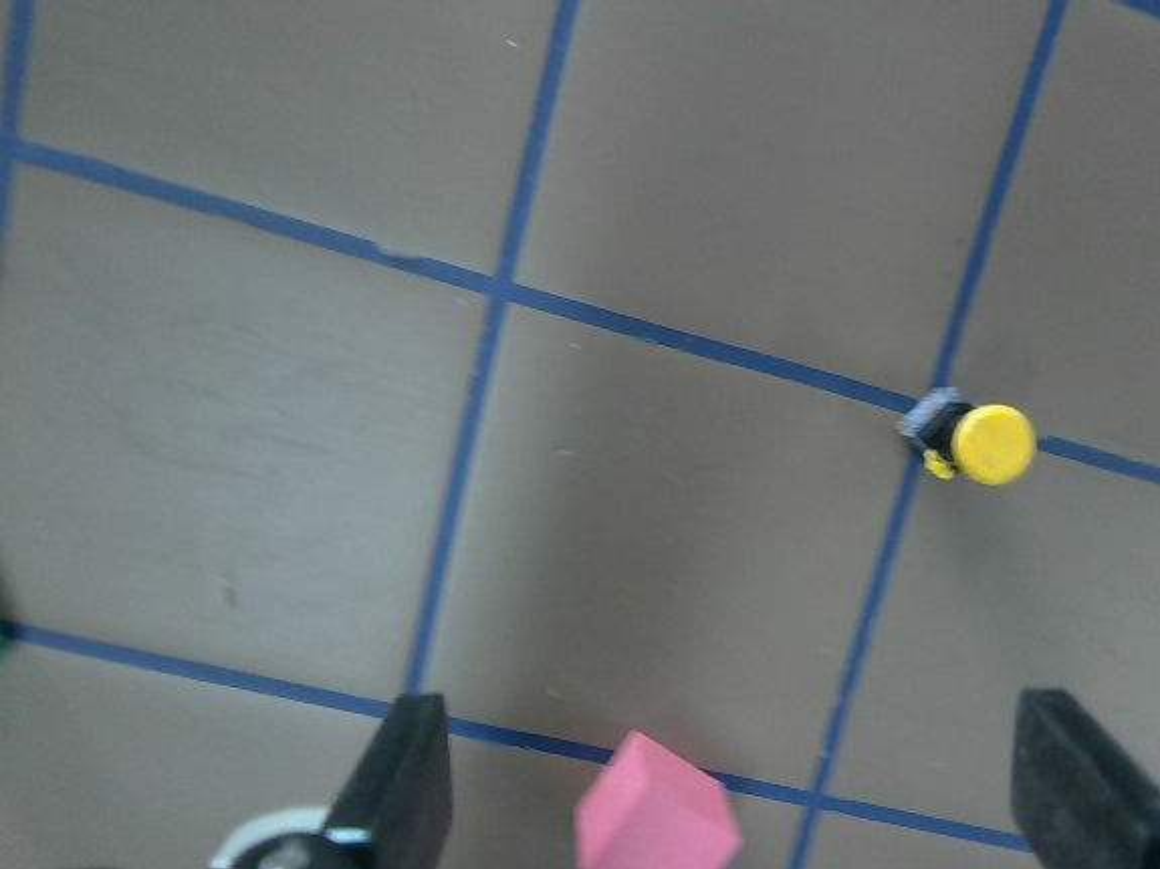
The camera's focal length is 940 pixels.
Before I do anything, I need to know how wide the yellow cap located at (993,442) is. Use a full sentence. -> A gripper closing on the yellow cap located at (993,442) needs an opening of about 3.7 cm.
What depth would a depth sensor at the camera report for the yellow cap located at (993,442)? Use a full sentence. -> The camera is separated from the yellow cap located at (993,442) by 44.1 cm.
